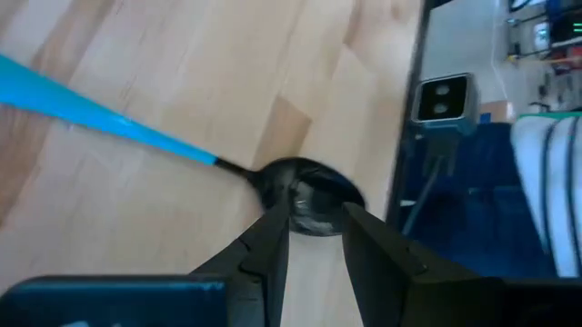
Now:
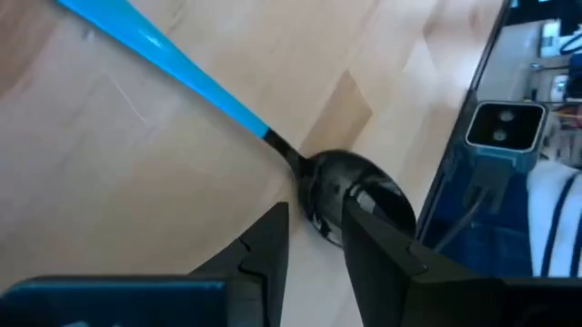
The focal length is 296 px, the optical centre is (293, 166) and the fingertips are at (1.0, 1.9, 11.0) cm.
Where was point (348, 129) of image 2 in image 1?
[292, 138]
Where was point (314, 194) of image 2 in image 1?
[268, 198]
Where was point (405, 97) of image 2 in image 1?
[341, 99]
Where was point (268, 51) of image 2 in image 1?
[205, 99]
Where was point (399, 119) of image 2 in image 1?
[341, 118]
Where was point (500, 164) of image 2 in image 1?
[448, 133]
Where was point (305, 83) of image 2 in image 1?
[242, 114]
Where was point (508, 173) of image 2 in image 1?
[456, 138]
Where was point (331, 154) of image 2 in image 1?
[275, 163]
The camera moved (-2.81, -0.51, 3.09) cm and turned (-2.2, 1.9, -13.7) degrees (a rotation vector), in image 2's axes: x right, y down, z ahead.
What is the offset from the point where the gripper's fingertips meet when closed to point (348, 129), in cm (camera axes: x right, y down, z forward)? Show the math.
Same point in image 1: (292, 138)
Lens distortion: small
Without the rotation = (292, 138) rotated by (2.2, -1.9, 13.7) degrees = (290, 126)
Disparity in x = 290 − 348 = -58 px
Pixels from centre = 290 − 293 = -3 px
Depth = (focal length × move right − pixels from centre × move ahead) / disparity = (296 × (-2.81) − (-3) × 3.09) / (-58) = (-831.76 − (-9.27)) / (-58) = -822.49 / (-58) = 14.2 cm
Right of the camera = (x − centre x) × depth / focal length = (348 − 293) × 14.2 / 296 = 2.6 cm
Down from the camera = (y − centre y) × depth / focal length = (129 − 166) × 14.2 / 296 = -1.8 cm
From the fingertips = (right, down, depth) − fingertips = (2.6, -1.8, 14.2) − (1.0, 1.9, 11.0) = (1.6, -3.7, 3.2) cm
Is that point where the fingertips would close? no
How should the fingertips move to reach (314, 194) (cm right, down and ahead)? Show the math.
Same point in image 1: (268, 198)
Lens distortion: small
Without the rotation = (268, 198) rotated by (2.2, -1.9, 13.7) degrees = (253, 179)
Disparity in x = 253 − 314 = -61 px
Pixels from centre = 253 − 293 = -40 px
Depth = (focal length × move right − pixels from centre × move ahead) / disparity = (296 × (-2.81) − (-40) × 3.09) / (-61) = (-831.76 − (-123.6)) / (-61) = -708.16 / (-61) = 11.6 cm
Right of the camera = (x − centre x) × depth / focal length = (314 − 293) × 11.6 / 296 = 0.8 cm
Down from the camera = (y − centre y) × depth / focal length = (194 − 166) × 11.6 / 296 = 1.1 cm
From the fingertips = (right, down, depth) − fingertips = (0.8, 1.1, 11.6) − (1.0, 1.9, 11.0) = (-0.2, -0.8, 0.6) cm
Is that point where the fingertips would close? maybe
